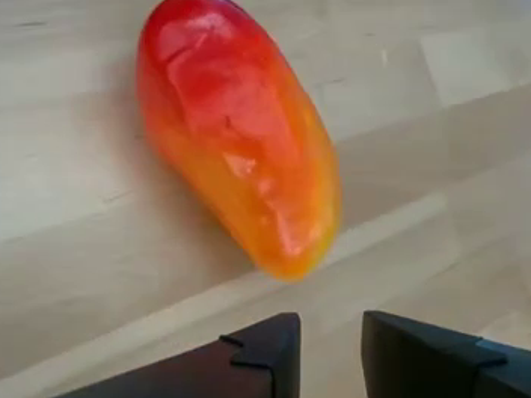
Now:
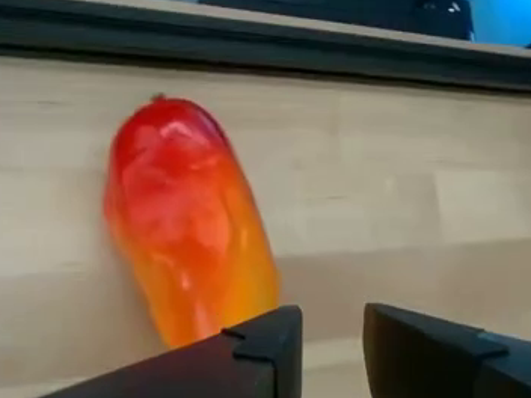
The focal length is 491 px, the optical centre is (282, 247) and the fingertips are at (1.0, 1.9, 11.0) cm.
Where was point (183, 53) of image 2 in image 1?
out of view
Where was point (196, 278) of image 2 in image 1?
[271, 176]
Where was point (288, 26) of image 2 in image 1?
out of view
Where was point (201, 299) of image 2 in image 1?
[279, 198]
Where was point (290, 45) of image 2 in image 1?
out of view
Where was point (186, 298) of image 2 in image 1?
[264, 199]
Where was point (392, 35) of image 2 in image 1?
out of view
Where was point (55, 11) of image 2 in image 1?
out of view
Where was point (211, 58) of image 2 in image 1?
out of view
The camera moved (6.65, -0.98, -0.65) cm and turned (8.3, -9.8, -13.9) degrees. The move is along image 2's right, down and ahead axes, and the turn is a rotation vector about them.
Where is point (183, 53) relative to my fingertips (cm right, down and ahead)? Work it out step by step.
Same point in image 1: out of view, so can't triangulate
Depth by eye ~ 23.6 cm
Right of the camera = (x - centre x) * depth / focal length = (183 - 282) * 23.6 / 491 = -4.8 cm
Down from the camera = (y - centre y) * depth / focal length = (53 - 247) * 23.6 / 491 = -9.3 cm
From the fingertips = (right, down, depth) - fingertips = (-4.8, -9.3, 23.6) - (1.0, 1.9, 11.0) = (-5.8, -11.2, 12.6) cm
Would closing now pinch that exact spot? no
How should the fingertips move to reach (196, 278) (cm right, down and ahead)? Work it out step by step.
Same point in image 1: (271, 176)
Lens distortion: small
Corrected for the turn = (271, 176) rotated by (-8.3, 9.8, 13.9) degrees = (363, 256)
Disparity in x = 363 - 196 = 167 px
Pixels from centre = 363 - 282 = 81 px
Depth = (focal length * move right - pixels from centre * move ahead) / disparity = (491 * 6.65 - 81 * (-0.65)) / 167 = (3265.15 - (-52.65)) / 167 = 3317.8 / 167 = 19.9 cm
Right of the camera = (x - centre x) * depth / focal length = (196 - 282) * 19.9 / 491 = -3.5 cm
Down from the camera = (y - centre y) * depth / focal length = (278 - 247) * 19.9 / 491 = 1.3 cm
From the fingertips = (right, down, depth) - fingertips = (-3.5, 1.3, 19.9) - (1.0, 1.9, 11.0) = (-4.5, -0.6, 8.9) cm
Would closing now pinch that exact spot? no
